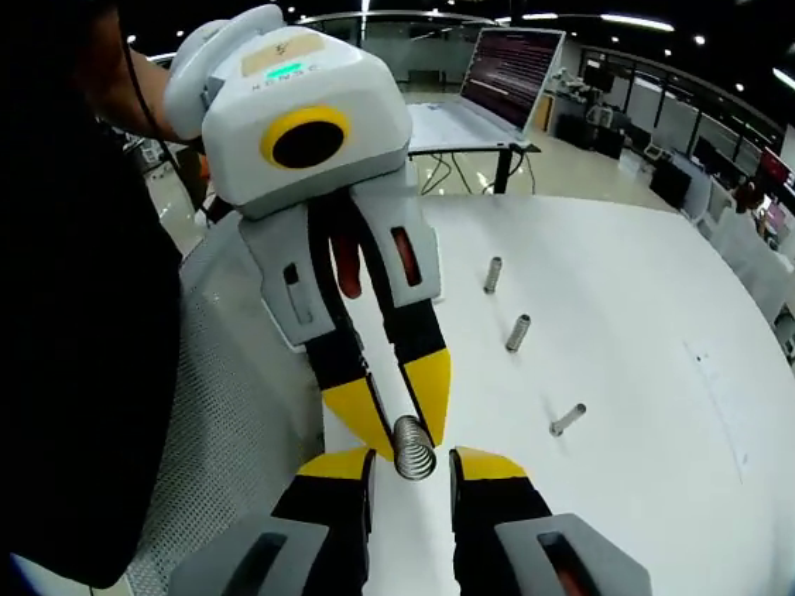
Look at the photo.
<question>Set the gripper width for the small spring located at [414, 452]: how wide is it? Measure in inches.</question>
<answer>0.6 in</answer>
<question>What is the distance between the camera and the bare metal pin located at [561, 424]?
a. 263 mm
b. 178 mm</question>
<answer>a</answer>
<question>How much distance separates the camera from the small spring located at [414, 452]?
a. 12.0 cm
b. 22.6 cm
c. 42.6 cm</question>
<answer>a</answer>
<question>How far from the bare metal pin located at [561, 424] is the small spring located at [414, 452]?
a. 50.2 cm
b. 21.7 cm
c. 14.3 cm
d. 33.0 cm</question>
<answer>b</answer>
